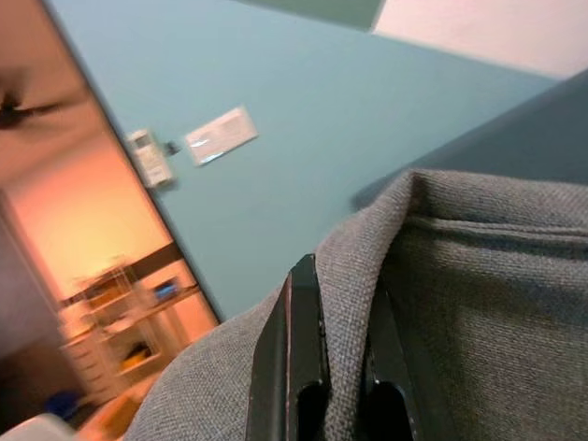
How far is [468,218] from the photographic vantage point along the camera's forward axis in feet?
0.30

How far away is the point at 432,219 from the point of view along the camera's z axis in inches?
3.71

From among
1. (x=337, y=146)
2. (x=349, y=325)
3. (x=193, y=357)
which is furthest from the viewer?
(x=337, y=146)

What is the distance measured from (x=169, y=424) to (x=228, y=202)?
0.78 meters

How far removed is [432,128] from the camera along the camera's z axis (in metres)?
0.85

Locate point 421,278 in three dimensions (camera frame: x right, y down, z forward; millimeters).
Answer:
(32, 15, 94)

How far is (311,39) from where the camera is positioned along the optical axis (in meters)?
0.84

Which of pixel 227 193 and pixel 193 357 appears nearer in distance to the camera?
pixel 193 357

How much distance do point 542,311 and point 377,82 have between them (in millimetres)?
837

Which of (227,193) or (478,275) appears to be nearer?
(478,275)

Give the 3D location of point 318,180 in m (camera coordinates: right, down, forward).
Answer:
(0.055, -0.090, 0.856)

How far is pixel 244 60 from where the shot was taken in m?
0.85

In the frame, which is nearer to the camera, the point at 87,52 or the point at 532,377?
the point at 532,377

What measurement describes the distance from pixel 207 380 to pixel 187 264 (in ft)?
2.61

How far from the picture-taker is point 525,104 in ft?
2.40

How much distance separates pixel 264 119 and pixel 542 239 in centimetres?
81.3

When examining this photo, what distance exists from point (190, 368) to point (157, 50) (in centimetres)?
91.2

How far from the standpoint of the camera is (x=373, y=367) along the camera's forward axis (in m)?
0.07

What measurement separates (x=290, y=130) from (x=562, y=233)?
0.80 metres

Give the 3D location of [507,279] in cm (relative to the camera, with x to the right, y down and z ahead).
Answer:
(4.9, 1.4, 8.7)

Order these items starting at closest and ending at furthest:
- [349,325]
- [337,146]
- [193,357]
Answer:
[349,325] < [193,357] < [337,146]

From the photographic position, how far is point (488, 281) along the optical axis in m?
0.09

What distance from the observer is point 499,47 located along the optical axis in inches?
32.52
